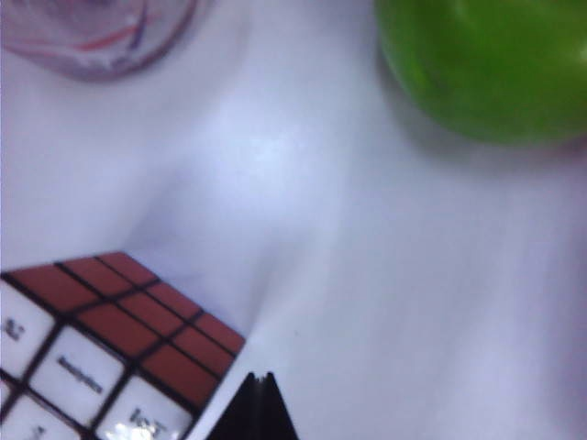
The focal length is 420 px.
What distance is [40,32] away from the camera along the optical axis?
0.100 metres

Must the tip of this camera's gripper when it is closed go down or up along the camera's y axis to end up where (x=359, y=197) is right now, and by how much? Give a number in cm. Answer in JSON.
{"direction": "up", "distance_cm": 4.5}

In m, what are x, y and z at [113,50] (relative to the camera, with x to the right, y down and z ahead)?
(-0.051, -0.046, 0.116)

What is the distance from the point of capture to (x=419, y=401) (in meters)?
0.148

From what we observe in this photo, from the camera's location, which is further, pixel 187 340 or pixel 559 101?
pixel 187 340

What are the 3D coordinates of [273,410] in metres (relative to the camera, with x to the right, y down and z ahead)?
(-0.005, 0.038, 0.082)

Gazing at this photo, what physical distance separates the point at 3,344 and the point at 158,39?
9.4 cm

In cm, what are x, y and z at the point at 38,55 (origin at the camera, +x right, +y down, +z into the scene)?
(-6.8, -4.3, 11.0)

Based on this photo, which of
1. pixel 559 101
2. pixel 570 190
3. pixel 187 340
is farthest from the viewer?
pixel 570 190

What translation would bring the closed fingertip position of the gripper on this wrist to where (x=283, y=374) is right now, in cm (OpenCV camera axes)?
(0.4, 1.9, 5.5)

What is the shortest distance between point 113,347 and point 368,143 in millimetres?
102

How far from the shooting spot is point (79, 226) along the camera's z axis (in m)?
0.154

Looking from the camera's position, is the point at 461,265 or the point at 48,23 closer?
the point at 48,23

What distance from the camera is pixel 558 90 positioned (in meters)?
0.086

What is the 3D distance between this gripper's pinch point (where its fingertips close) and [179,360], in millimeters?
25

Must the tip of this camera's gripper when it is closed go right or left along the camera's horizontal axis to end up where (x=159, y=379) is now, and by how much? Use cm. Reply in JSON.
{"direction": "left", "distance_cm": 2.3}

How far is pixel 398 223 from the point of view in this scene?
0.148 metres

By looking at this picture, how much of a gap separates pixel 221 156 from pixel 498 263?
0.105 meters

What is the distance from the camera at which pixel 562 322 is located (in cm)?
14.5

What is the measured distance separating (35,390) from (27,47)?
84 mm

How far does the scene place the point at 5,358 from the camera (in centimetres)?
9.6

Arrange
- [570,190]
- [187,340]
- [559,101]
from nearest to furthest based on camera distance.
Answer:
1. [559,101]
2. [187,340]
3. [570,190]

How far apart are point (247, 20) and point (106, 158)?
7.1 centimetres

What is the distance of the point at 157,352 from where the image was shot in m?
0.105

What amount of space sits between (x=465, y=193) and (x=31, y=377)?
0.451 feet

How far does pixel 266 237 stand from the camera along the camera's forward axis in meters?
0.150

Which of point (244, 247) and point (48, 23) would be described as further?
point (244, 247)
